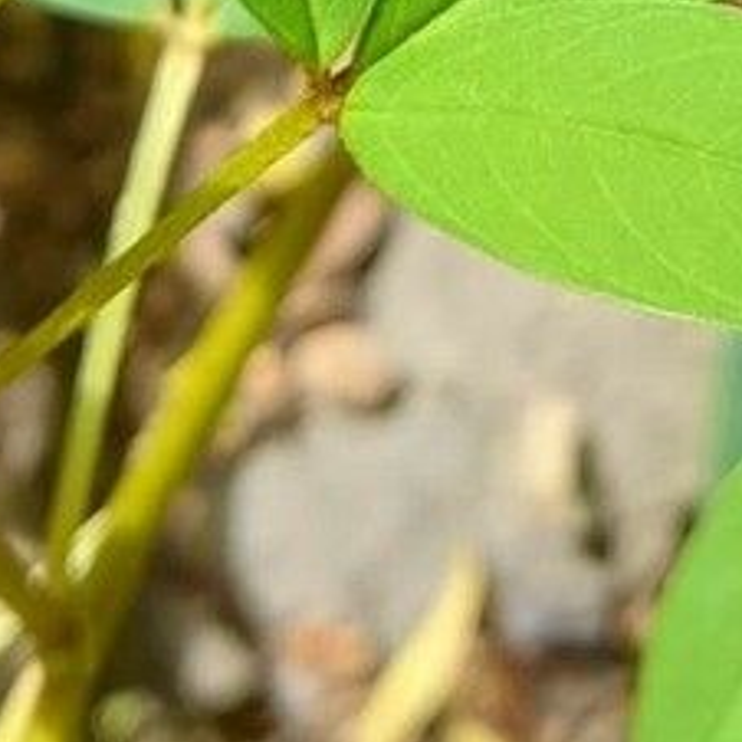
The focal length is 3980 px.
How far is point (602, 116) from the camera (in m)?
0.186
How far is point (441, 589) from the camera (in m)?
0.316
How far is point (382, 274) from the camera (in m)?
0.334
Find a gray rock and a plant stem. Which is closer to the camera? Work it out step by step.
Gray rock: at (480, 458), depth ≈ 32.5 cm
Plant stem: at (162, 487), depth ≈ 23.5 cm
Comparison: 23.5 < 32.5
Closer to the camera: plant stem
